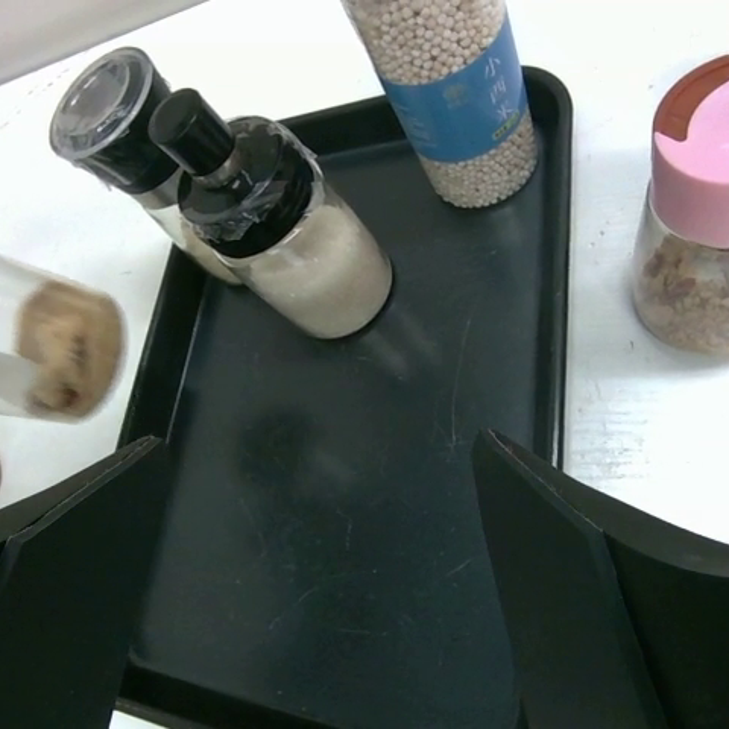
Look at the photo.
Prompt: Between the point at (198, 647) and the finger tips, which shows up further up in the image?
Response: the finger tips

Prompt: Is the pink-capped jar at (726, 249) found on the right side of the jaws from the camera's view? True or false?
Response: true

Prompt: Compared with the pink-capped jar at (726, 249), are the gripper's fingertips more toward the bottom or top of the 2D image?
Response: bottom

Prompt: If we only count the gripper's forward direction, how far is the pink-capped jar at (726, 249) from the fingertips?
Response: 64 millimeters

